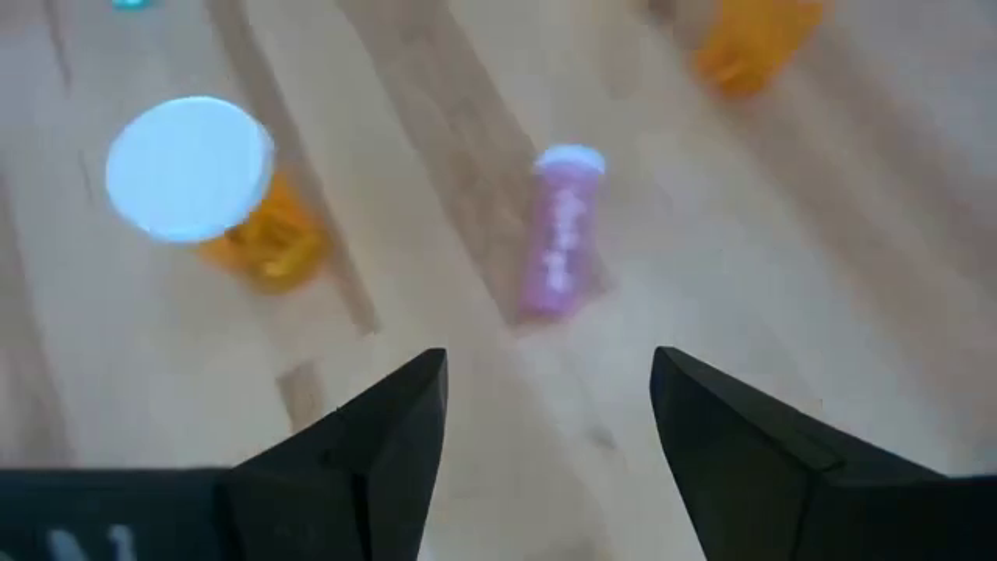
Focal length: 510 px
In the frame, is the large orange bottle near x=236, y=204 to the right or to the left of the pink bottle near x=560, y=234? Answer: left
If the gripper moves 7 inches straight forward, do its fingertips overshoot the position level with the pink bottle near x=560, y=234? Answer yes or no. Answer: yes
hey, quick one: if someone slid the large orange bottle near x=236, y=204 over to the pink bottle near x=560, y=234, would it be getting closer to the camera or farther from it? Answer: farther
